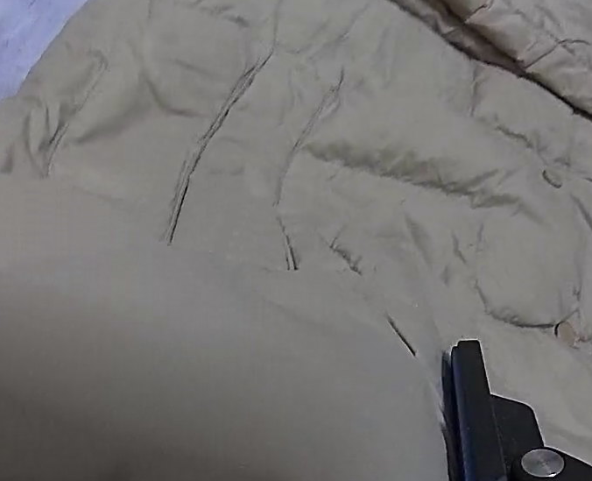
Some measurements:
> How far does the point at (453, 51) sit from the large beige padded coat located at (348, 110) (m)?
0.095 metres
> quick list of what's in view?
Beige padded garment, black gripper part, pale bluish surface.
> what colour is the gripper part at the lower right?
It's black.
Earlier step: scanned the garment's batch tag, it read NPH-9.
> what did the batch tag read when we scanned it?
The batch tag read NPH-9.
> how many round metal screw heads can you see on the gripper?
There is one.
